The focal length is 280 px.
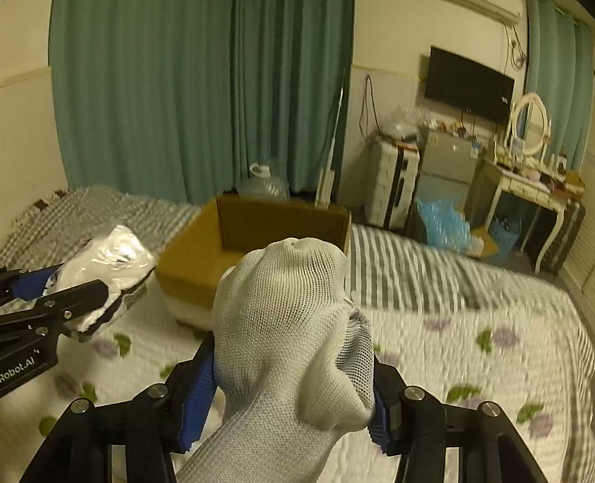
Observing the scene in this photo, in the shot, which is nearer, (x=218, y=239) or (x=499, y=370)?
(x=499, y=370)

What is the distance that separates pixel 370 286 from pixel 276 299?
377 millimetres

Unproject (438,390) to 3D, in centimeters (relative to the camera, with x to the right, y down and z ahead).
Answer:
(18.7, 18.8, 28.8)

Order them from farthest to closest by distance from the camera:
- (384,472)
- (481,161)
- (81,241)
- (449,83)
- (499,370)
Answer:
1. (481,161)
2. (449,83)
3. (81,241)
4. (499,370)
5. (384,472)

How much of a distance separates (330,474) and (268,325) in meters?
0.25

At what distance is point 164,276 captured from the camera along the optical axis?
0.973 ft

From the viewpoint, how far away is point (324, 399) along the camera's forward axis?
0.248 ft

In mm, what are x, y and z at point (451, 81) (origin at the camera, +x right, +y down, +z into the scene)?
(1119, -1184, 1535)

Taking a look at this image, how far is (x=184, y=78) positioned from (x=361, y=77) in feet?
4.01

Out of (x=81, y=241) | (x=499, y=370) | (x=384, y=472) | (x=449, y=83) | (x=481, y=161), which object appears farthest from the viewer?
(x=481, y=161)

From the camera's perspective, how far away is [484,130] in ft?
5.49

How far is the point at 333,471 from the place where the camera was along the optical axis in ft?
0.71

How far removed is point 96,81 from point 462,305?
1394 millimetres

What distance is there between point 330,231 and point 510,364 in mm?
342

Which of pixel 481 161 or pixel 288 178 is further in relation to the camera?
pixel 288 178

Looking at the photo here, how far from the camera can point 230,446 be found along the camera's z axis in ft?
0.22

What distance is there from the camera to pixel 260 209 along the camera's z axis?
43.6cm

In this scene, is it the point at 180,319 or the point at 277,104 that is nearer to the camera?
the point at 180,319

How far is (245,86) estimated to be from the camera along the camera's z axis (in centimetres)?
193.2

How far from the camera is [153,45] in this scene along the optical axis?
100.5 centimetres

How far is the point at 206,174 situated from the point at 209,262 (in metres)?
1.60

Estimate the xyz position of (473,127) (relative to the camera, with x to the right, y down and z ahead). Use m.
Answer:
(1.355, -0.907, 1.692)

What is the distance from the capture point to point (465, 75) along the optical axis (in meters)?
1.48
